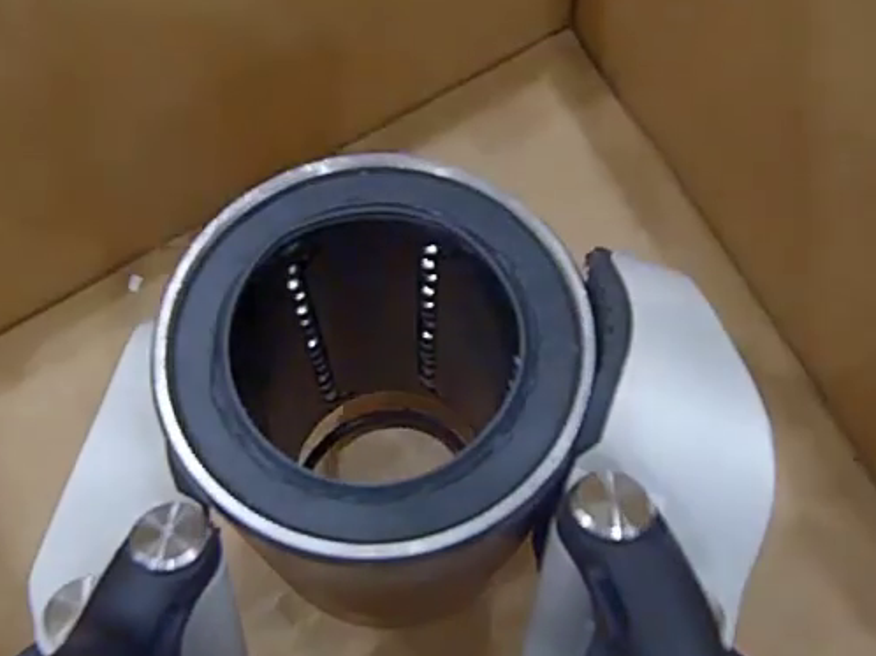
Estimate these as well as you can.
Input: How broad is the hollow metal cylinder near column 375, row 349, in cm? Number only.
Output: 5.0
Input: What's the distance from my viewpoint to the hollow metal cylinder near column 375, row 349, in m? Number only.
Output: 0.124
